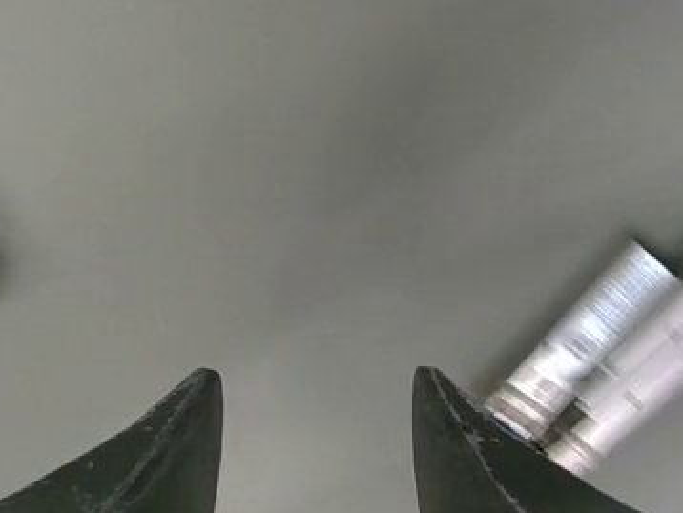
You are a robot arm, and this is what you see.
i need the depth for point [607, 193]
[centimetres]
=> About 17.6 centimetres.
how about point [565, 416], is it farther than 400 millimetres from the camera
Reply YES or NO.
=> NO.
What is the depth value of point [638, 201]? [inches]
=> About 7.0 inches.
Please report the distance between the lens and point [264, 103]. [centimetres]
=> About 16.3 centimetres.
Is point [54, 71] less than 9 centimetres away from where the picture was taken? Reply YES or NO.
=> NO.
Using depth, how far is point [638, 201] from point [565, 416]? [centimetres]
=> About 5.8 centimetres.
